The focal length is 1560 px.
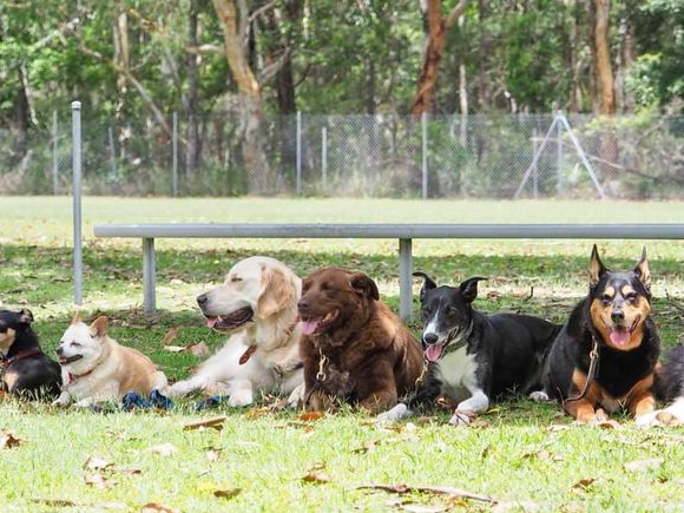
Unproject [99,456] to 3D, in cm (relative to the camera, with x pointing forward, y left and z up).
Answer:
(612, 95, -78)

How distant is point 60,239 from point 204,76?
30.1 m

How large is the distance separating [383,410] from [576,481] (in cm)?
202

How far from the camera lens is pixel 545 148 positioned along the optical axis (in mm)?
37471

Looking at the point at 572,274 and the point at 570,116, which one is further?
the point at 570,116

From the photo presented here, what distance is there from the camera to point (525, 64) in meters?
50.8

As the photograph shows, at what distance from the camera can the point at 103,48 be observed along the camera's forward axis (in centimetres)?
4935

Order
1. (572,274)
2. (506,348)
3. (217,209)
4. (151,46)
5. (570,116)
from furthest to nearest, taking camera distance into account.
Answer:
(151,46)
(570,116)
(217,209)
(572,274)
(506,348)

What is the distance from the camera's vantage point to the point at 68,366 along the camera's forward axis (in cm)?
800

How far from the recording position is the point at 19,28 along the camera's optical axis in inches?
2036

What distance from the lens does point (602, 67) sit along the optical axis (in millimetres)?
41483

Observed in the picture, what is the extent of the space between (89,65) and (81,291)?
124 feet

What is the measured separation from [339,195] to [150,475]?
32.9 meters

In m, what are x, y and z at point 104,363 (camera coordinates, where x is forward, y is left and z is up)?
(8.05, 1.23, -0.55)

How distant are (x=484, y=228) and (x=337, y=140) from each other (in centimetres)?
2831

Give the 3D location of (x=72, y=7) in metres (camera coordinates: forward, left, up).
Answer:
(47.41, 8.18, 7.56)

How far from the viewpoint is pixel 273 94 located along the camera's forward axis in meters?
53.8

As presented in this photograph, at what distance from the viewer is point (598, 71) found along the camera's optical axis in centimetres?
4170

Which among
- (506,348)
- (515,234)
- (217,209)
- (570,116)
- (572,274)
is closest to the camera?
(506,348)

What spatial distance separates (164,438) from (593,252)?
2215mm

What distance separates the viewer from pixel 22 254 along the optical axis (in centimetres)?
1808

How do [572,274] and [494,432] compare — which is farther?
[572,274]

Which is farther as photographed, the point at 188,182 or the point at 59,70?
the point at 59,70
